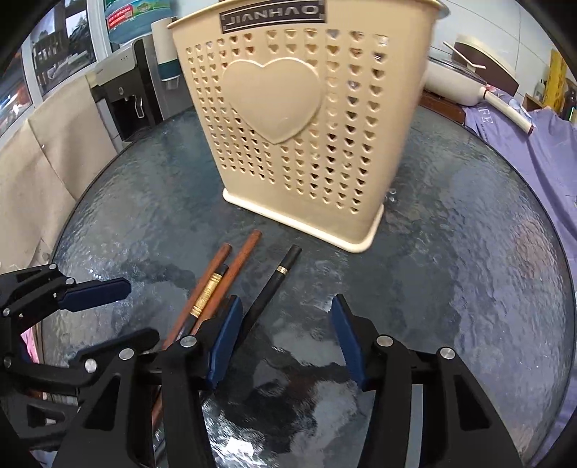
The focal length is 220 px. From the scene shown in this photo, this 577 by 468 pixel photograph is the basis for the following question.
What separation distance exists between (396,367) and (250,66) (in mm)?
137

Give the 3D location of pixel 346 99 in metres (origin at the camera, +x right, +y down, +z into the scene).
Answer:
(0.023, -0.058, 0.074)

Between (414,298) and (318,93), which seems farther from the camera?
(414,298)

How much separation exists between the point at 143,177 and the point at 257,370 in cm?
25.9

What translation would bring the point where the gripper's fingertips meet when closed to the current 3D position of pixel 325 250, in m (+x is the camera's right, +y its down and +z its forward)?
(0.025, -0.031, 0.026)

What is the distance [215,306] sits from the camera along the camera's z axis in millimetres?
127

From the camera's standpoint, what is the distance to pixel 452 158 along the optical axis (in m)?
0.232

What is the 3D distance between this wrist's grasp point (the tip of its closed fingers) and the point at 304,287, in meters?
0.016

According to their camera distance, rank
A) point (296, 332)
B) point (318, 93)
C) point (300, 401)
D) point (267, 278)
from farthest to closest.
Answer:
point (267, 278), point (296, 332), point (300, 401), point (318, 93)

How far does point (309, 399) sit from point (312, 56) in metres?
0.163

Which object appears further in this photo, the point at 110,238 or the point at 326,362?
the point at 110,238

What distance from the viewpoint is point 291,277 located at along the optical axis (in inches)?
5.66

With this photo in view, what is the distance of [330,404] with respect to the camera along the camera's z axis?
0.097 metres

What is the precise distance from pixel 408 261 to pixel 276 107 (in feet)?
0.437

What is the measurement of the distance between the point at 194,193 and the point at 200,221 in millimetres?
42

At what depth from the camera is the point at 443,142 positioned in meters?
0.260

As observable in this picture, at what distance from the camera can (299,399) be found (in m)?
0.100

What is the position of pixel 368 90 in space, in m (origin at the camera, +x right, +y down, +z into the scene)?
(0.030, -0.058, 0.065)

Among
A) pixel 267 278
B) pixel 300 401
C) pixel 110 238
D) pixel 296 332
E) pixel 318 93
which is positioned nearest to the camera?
pixel 318 93

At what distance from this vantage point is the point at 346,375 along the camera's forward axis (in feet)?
0.347

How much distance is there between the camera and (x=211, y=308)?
12.6cm

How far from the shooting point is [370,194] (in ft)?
0.356

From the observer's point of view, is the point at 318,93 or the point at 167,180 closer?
the point at 318,93

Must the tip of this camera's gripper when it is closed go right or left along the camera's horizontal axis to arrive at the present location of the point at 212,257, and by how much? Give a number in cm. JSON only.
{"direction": "left", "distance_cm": 5.7}

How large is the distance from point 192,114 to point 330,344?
43.7cm

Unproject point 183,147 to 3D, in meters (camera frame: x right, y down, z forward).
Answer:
(-0.146, -0.133, 0.264)

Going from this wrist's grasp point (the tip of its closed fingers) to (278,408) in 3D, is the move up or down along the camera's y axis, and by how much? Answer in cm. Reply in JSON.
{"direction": "down", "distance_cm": 5.5}
